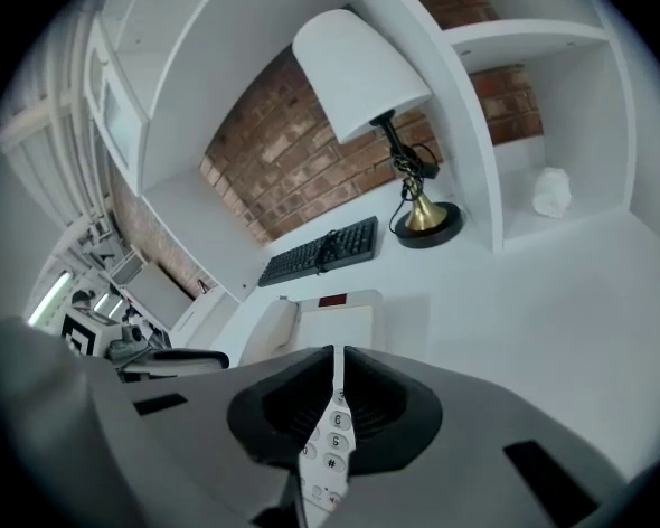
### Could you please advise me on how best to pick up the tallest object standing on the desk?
Hold the lamp by its stem or base rather than its shade, and take care not to snag the cord wrapped around it.

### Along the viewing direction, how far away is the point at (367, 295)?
16.2 cm.

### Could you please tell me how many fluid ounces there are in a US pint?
16 US fluid ounces

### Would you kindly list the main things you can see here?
I can see a lamp with a white shade, a black keyboard, a white desk phone, a crumpled white item on a shelf, white furniture and a brick wall.

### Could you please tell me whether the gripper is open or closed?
The gripper is almost closed, with just a narrow gap between its fingers.

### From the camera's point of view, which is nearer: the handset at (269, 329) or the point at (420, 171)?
The handset at (269, 329).

